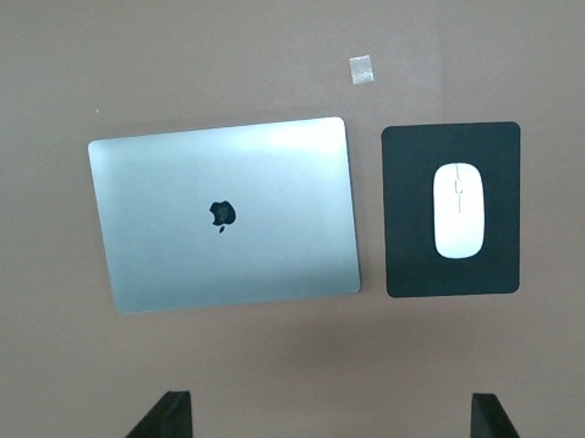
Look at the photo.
Roughly how long would you say the mouse is? I need it in centimeters. A rough figure will do.
11 cm
I'm curious how wide the mouse is. I need it in centimeters. A rough figure will do.
6 cm
What depth does the camera see the mouse at? I need it in centimeters. A rough figure will do.
56 cm
